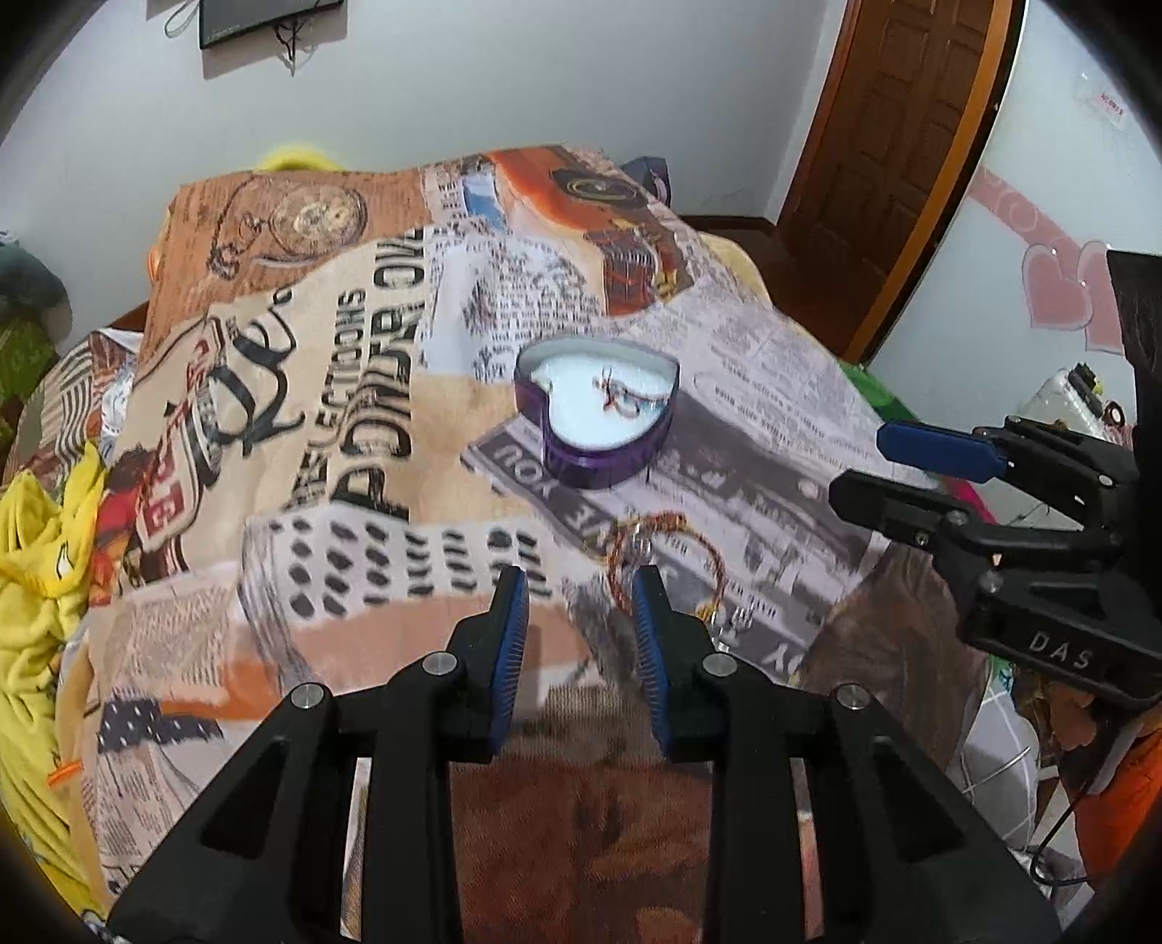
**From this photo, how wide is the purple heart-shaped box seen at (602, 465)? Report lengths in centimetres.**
9.0

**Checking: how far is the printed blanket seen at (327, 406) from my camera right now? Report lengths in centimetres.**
23.7

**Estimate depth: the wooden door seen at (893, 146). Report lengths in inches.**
42.6

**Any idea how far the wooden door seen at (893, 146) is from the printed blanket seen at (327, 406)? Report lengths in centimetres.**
203.8

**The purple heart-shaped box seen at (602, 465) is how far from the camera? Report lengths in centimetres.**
22.9

